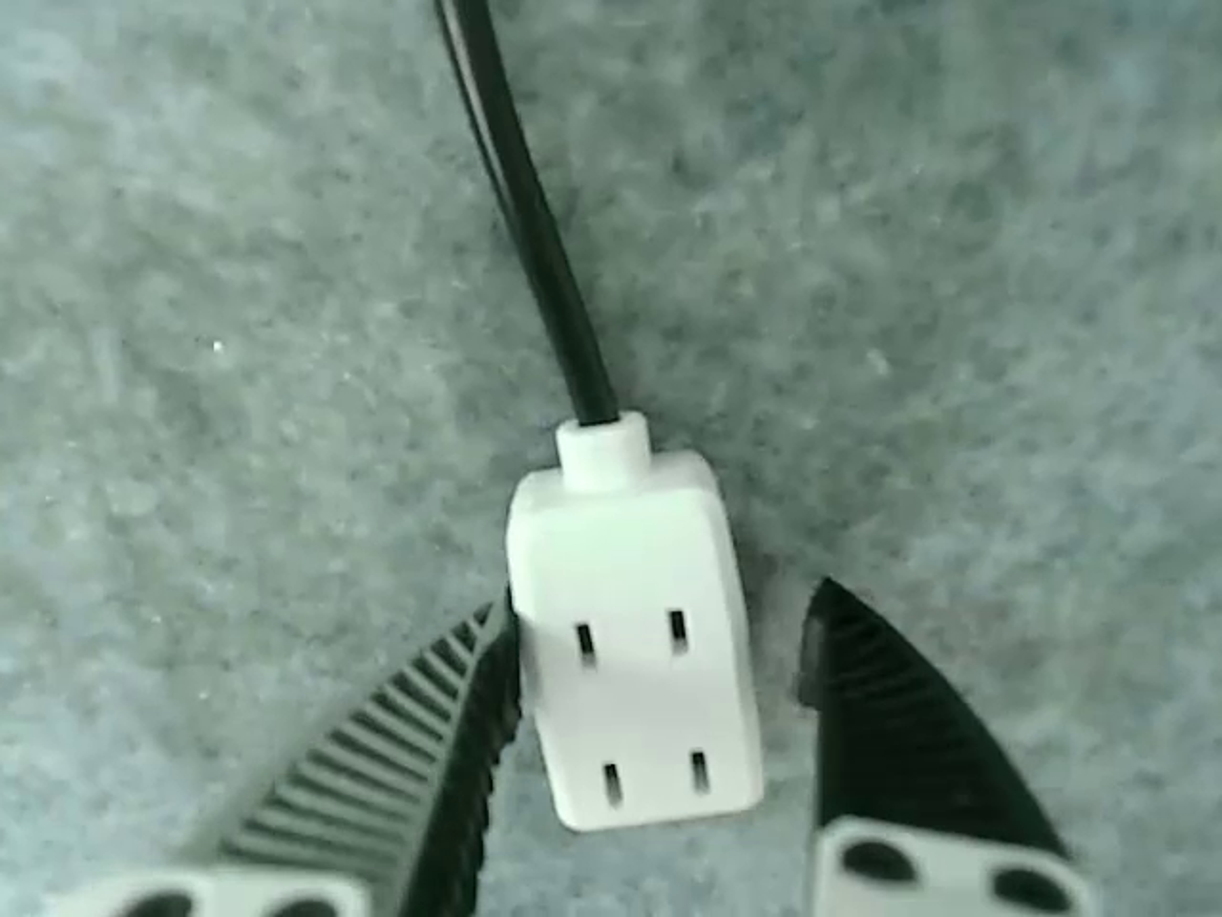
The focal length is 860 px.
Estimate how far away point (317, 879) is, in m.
0.074
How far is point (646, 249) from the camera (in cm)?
11.0
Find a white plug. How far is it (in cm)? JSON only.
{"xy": [625, 583], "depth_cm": 11.1}
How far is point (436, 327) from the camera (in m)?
0.115
